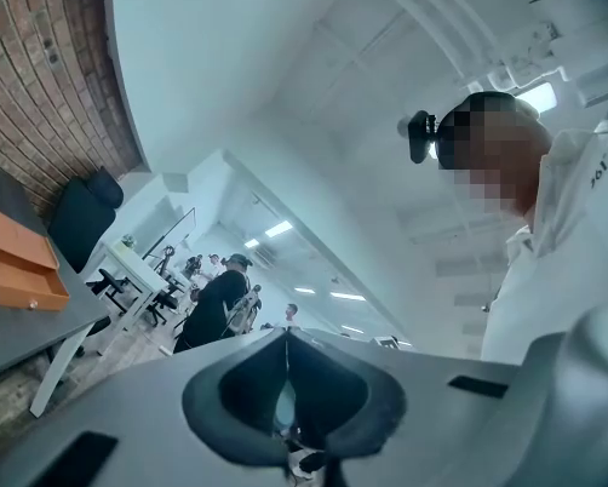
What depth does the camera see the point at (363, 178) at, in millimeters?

The camera is 2425 mm from the point at (363, 178).

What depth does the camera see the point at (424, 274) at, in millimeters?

The camera is 3053 mm from the point at (424, 274).

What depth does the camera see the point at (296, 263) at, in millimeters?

The camera is 5001 mm from the point at (296, 263).

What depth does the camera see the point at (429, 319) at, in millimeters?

The camera is 3123 mm from the point at (429, 319).

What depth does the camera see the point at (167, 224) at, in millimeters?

The camera is 2034 mm from the point at (167, 224).

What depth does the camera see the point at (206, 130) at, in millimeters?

The camera is 1296 mm from the point at (206, 130).

